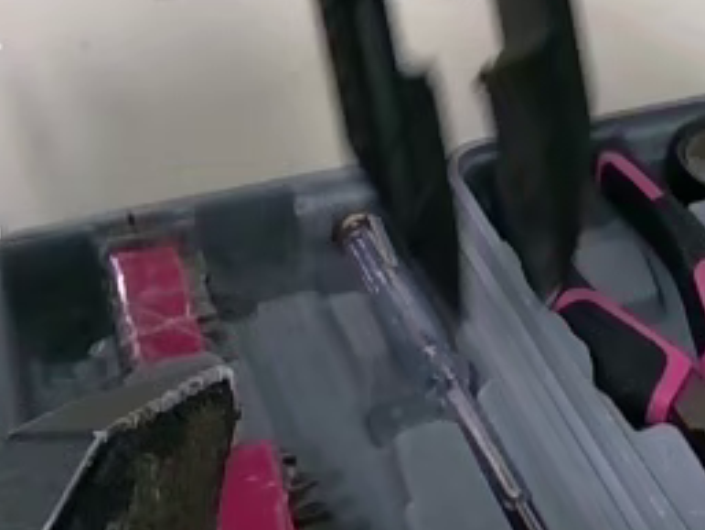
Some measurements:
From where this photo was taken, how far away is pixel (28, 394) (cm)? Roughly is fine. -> 26cm
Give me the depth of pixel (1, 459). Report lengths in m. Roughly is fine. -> 0.07m
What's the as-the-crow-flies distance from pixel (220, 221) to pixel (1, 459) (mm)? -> 225mm
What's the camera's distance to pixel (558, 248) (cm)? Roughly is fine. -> 22cm
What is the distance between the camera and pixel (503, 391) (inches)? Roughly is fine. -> 10in
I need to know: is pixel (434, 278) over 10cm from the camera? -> yes
